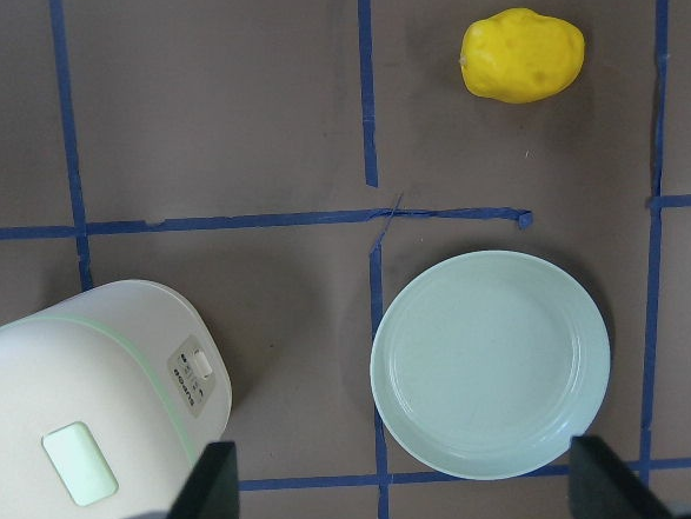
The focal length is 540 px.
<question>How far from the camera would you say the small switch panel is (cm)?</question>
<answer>38.5</answer>
